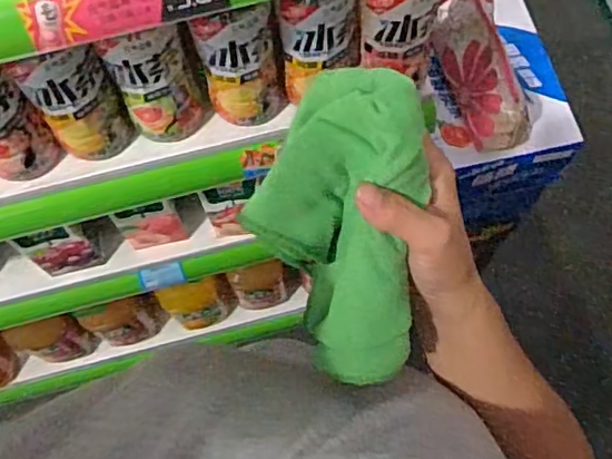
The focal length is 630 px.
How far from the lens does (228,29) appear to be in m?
0.606

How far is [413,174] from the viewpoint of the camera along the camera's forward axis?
327mm

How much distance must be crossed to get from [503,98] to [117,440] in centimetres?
77.5

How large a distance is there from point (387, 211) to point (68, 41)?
0.306 m

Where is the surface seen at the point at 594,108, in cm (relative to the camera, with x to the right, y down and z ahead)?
(95.9, -40.1, 209.0)

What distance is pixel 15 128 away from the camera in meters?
0.678

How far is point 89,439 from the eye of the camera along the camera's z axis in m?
0.263

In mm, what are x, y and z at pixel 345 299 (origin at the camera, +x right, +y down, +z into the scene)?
(22, 39, 357)

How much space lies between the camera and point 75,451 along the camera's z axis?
254mm

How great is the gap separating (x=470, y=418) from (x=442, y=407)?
0.024m

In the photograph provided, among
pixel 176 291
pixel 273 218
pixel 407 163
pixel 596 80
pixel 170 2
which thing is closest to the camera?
pixel 407 163

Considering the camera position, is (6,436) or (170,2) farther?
(170,2)

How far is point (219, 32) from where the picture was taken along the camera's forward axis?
60.9 cm

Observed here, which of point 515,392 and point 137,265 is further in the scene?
point 137,265

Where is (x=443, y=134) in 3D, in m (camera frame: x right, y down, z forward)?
(0.215, -0.149, 0.984)

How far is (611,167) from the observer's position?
6.842 feet

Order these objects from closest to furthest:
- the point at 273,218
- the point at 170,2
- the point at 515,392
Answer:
the point at 273,218 → the point at 515,392 → the point at 170,2

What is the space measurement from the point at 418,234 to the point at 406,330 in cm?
6.4

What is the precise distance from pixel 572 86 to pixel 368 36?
1.804 meters

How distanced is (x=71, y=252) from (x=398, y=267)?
2.531ft

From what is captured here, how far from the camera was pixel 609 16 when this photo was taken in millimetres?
1914

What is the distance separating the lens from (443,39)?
38.81 inches
